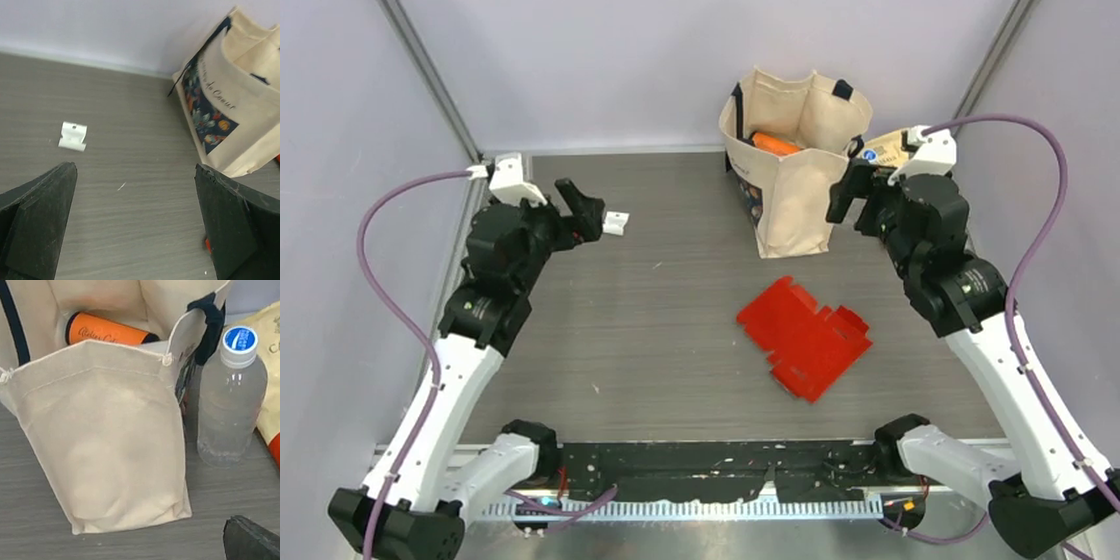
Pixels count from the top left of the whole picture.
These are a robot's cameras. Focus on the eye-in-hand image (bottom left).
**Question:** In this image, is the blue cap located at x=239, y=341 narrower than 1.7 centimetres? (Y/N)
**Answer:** N

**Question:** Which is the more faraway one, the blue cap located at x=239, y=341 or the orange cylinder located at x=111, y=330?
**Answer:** the orange cylinder

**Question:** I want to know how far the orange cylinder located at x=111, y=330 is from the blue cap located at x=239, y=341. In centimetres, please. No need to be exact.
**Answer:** about 29 centimetres

